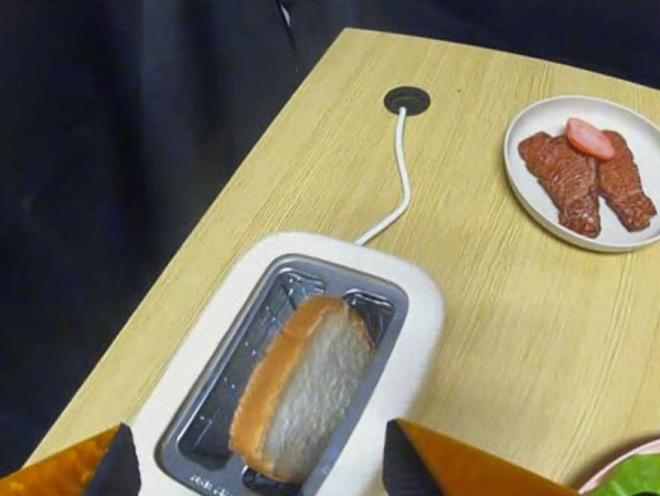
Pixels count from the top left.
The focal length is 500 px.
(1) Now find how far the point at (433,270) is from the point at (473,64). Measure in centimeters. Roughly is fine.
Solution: ~35 centimeters
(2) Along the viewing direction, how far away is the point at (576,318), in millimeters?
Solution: ~401 millimeters
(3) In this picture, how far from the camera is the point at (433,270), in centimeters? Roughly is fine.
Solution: ~45 centimeters
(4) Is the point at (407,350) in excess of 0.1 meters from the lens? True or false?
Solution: true
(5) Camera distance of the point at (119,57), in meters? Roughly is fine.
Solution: ~0.77 meters
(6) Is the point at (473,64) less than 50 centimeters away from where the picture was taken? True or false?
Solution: false
